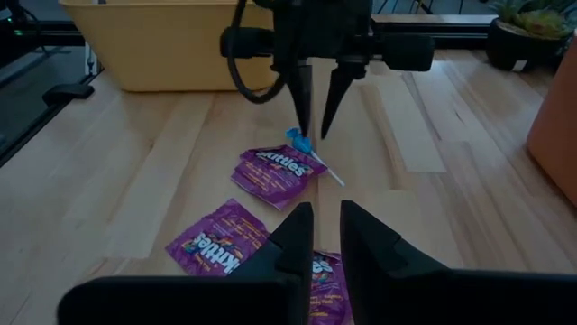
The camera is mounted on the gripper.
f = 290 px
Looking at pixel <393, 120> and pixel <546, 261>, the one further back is pixel <393, 120>.
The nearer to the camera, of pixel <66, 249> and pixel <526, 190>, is pixel <66, 249>.
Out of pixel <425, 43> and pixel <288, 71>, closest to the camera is pixel <425, 43>.
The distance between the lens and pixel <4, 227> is 25.1 cm.
